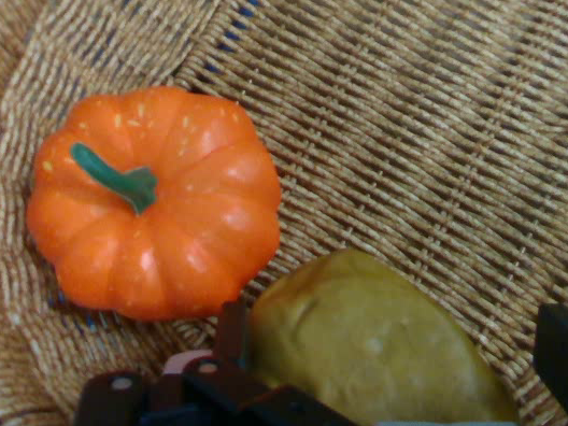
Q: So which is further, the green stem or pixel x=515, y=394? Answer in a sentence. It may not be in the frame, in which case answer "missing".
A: The farther one is pixel x=515, y=394.
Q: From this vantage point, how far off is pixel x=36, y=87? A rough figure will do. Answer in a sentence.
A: The depth is 226 millimeters.
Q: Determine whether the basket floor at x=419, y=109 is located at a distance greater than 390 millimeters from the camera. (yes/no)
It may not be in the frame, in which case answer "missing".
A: no
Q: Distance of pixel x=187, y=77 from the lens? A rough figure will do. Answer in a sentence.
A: It's about 260 millimeters away.
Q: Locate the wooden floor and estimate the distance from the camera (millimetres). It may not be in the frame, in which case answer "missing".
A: missing
